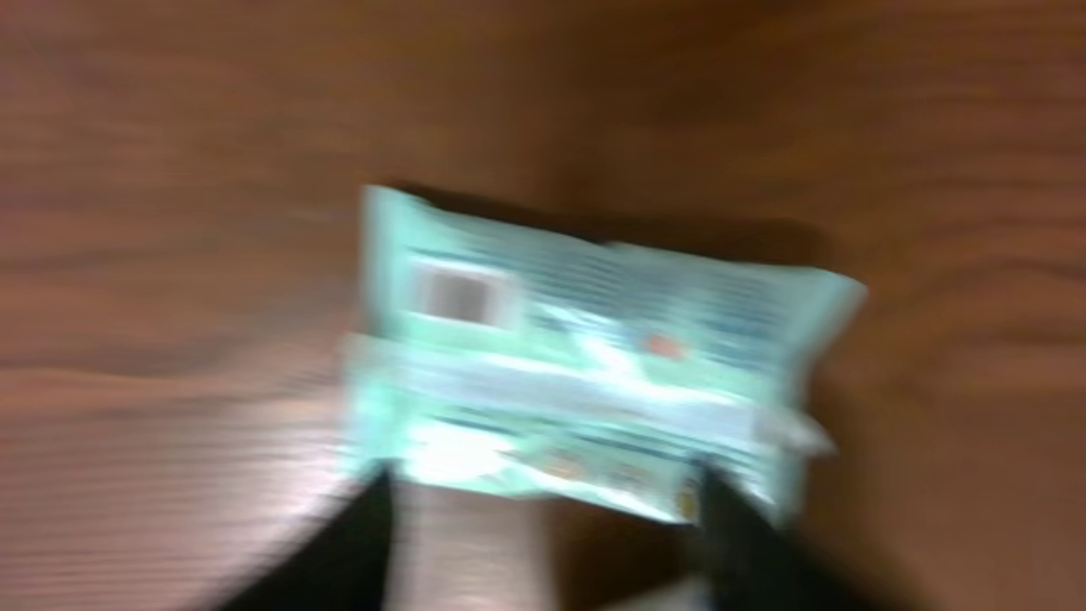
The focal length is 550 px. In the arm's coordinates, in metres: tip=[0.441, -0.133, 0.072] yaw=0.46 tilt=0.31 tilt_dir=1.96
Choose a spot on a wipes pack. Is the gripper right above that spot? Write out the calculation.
Wipes pack: at (574, 364)
Going straight down, the gripper lands at: (534, 407)
Error right in the picture ≈ 0.011 m
Error up in the picture ≈ 0.013 m
Picture right, in the arm's axes = (cos(yaw), sin(yaw)) = (cos(0.46), sin(0.46)) = (0.896, 0.444)
Picture up, in the arm's axes = (-sin(yaw), cos(yaw)) = (-0.444, 0.896)
Move = error right × picture right + error up × picture up = 0.011 × (0.896, 0.444) + 0.013 × (-0.444, 0.896) = (0.004, 0.017) m
Target = tip + move = (0.441, -0.133) + (0.004, 0.017) = (0.445, -0.116) m
Length of the move = √(0.004² + 0.017²) = 0.017 m
Lined up (within 0.02 m)? 0.017 < 0.02, so yes
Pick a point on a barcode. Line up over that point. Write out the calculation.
Barcode: at (465, 296)
Going straight down, the gripper lands at: (534, 407)
Error right in the picture ≈ -0.018 m
Error up in the picture ≈ 0.030 m
Picture right, in the arm's axes = (cos(yaw), sin(yaw)) = (cos(0.46), sin(0.46)) = (0.896, 0.444)
Picture up, in the arm's axes = (-sin(yaw), cos(yaw)) = (-0.444, 0.896)
Move = error right × picture right + error up × picture up = -0.018 × (0.896, 0.444) + 0.030 × (-0.444, 0.896) = (-0.029, 0.019) m
Target = tip + move = (0.441, -0.133) + (-0.029, 0.019) = (0.412, -0.114) m
Length of the move = √((-0.029)² + 0.019²) = 0.035 m
Lined up before moving (within 0.02 m)? 0.035 ≥ 0.02, so no
